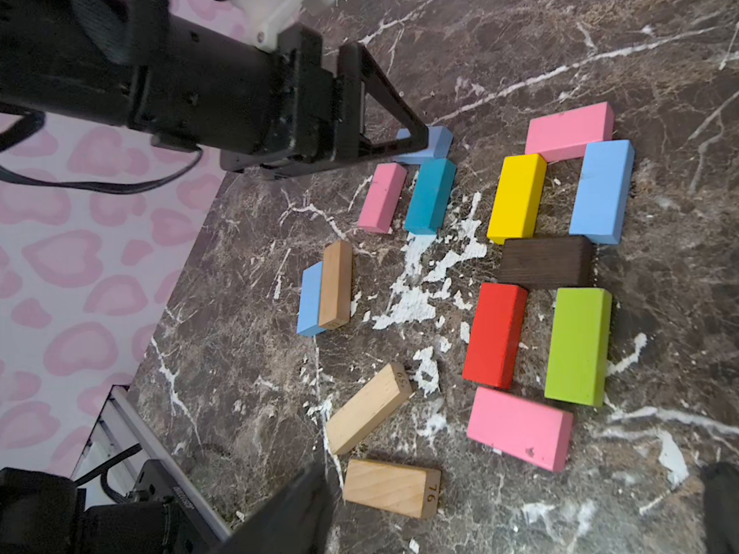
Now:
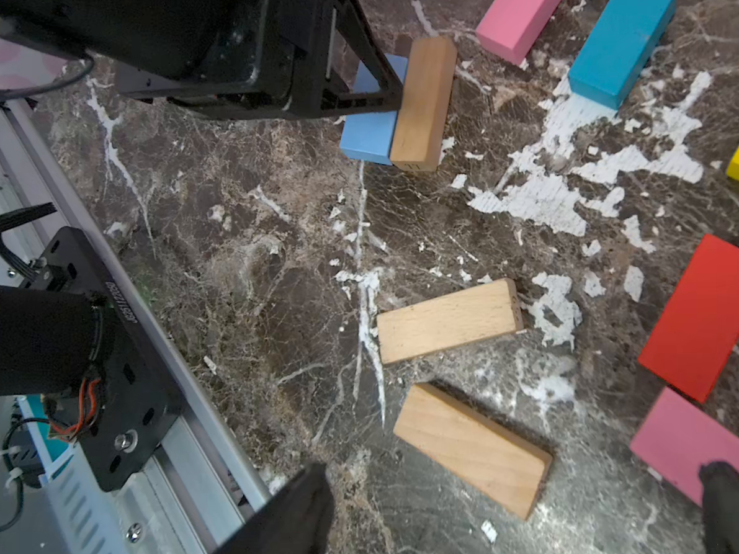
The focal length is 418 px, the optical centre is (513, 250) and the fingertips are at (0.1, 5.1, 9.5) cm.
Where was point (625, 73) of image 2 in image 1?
[430, 212]
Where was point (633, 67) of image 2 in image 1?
[435, 207]
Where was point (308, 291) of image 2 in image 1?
[292, 432]
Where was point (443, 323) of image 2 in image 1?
[362, 409]
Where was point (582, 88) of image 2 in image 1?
[414, 230]
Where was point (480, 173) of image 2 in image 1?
[376, 306]
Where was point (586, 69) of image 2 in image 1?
[411, 219]
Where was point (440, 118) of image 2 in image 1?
[345, 285]
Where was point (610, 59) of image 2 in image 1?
[421, 208]
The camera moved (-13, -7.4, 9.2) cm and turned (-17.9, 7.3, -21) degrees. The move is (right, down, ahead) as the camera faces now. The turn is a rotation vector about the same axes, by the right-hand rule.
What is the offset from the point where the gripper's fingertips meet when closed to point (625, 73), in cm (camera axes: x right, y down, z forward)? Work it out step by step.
Match in image 1: (430, 212)
Lens distortion: small
Corrected for the turn = (430, 212) rotated by (17.9, -7.3, 21) degrees = (411, 28)
Parallax in x = 411 - 625 = -214 px
Pixels from centre = 411 - 513 = -102 px
Depth = (focal length × move right - pixels from centre × move ahead) / parallax = (418 × (-13) - (-102) × 9.2) / (-214) = (-5434 - (-938.4)) / (-214) = -4495.6 / (-214) = 21.0 cm
Right of the camera ≈ 5.6 cm
Down from the camera ≈ -8.3 cm
Offset = (right, down, depth) - fingertips = (5.6, -8.3, 21.0) - (0.1, 5.1, 9.5) = (5.5, -13.4, 11.5) cm
Between the fingers? no
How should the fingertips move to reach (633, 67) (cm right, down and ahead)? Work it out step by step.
Match in image 1: (435, 207)
Lens distortion: small
Corrected for the turn = (435, 207) rotated by (17.9, -7.3, 21) degrees = (418, 25)
Parallax in x = 418 - 633 = -215 px
Pixels from centre = 418 - 513 = -95 px
Depth = (focal length × move right - pixels from centre × move ahead) / parallax = (418 × (-13) - (-95) × 9.2) / (-215) = (-5434 - (-874)) / (-215) = -4560 / (-215) = 21.2 cm
Right of the camera ≈ 6.1 cm
Down from the camera ≈ -8.7 cm
Offset = (right, down, depth) - fingertips = (6.1, -8.7, 21.2) - (0.1, 5.1, 9.5) = (6.0, -13.8, 11.7) cm
Between the fingers? no
